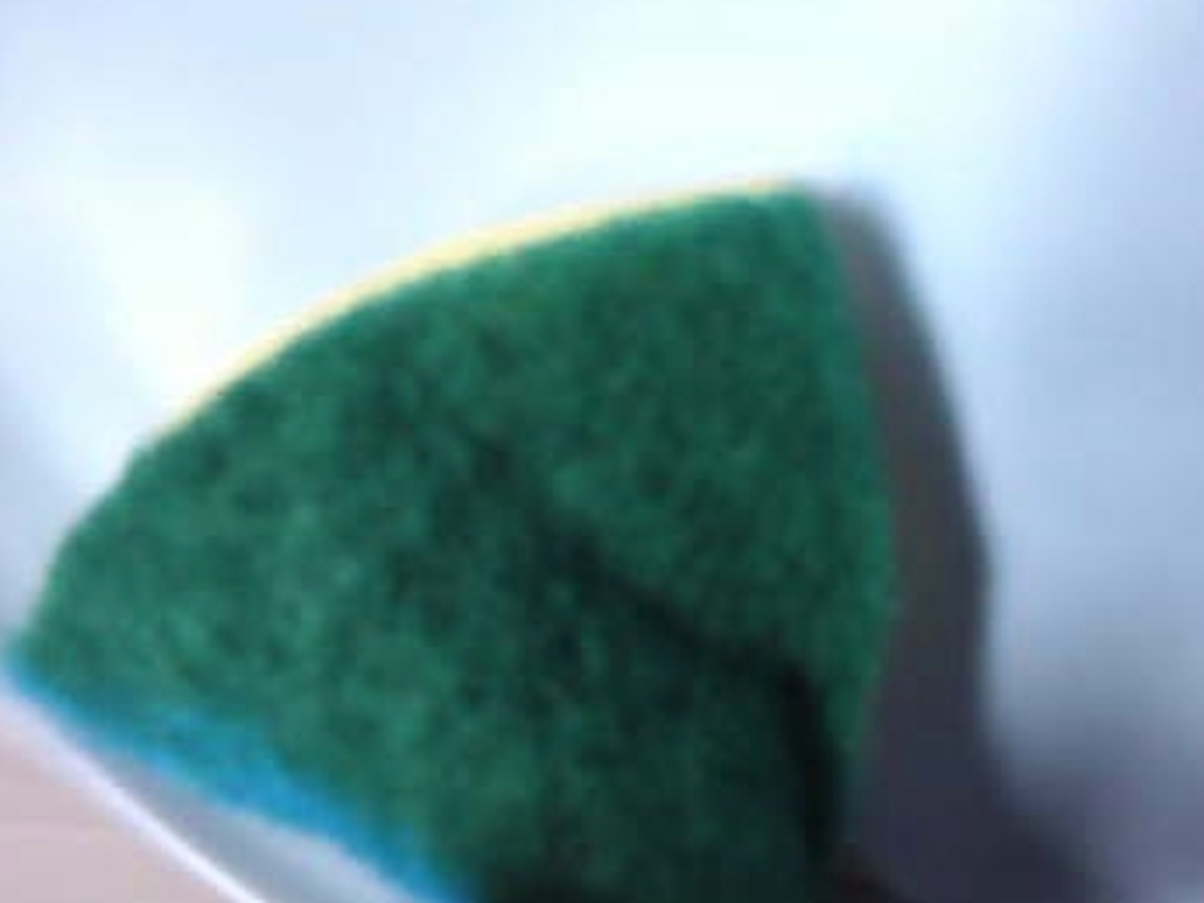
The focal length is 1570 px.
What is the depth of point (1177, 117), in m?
0.116
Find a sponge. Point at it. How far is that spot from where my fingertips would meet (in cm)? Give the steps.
Where the fingertips would meet: pixel (719, 835), depth ≈ 13.4 cm
Sponge: pixel (502, 589), depth ≈ 10.9 cm
Forward = object depth - fingertip depth = 10.9 - 13.4 = -2.5 cm
Right of the fingertips ≈ -1.5 cm
Down from the fingertips ≈ -2.2 cm
Total distance = √(forward² + right² + down²) = √((-2.5)² + (-1.5)² + (-2.2)²) = 3.7 cm
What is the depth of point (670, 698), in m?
0.109
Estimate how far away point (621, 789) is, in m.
0.104
